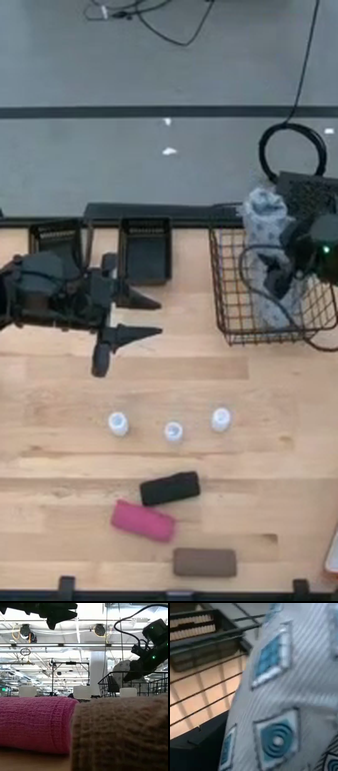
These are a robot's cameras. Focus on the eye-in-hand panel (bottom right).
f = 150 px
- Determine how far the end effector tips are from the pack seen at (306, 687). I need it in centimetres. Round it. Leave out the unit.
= 6
